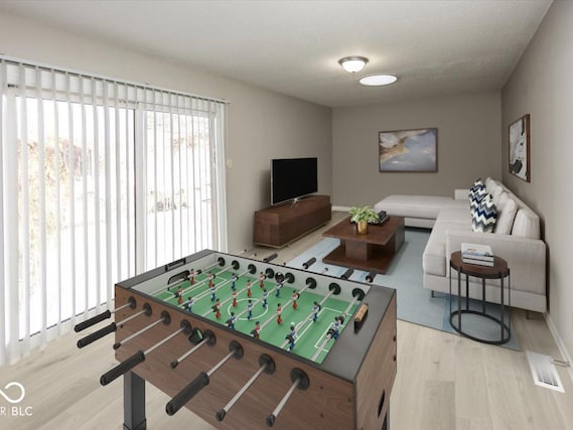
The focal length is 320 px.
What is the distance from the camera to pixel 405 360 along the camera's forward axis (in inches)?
83.6

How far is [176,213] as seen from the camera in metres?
3.41

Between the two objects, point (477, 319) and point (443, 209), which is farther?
point (443, 209)

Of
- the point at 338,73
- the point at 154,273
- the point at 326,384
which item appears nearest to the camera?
the point at 326,384

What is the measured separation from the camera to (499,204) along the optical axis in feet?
10.9

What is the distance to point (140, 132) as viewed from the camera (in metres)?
3.04

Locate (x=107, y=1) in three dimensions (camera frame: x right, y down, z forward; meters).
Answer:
(-1.17, -1.39, 2.08)

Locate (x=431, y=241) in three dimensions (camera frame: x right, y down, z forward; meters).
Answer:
(1.42, 0.26, 3.22)

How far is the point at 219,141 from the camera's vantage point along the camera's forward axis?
12.8 feet

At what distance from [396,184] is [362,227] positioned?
3333 millimetres

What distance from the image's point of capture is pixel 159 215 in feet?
10.6

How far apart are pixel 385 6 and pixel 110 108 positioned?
7.64ft

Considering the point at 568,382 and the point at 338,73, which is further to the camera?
the point at 338,73

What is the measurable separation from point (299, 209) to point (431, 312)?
2640mm

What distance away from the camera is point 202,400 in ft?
3.60

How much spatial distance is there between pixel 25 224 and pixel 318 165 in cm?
528

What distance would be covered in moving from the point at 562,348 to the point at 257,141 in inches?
152

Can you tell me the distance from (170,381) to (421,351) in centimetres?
170

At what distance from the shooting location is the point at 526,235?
2587 millimetres

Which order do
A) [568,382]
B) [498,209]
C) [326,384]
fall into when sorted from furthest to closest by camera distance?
[498,209] → [568,382] → [326,384]

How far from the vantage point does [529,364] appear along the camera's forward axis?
2.05 metres

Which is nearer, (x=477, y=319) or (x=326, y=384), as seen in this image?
(x=326, y=384)

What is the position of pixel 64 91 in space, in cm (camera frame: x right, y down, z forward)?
(-170, -95, 243)
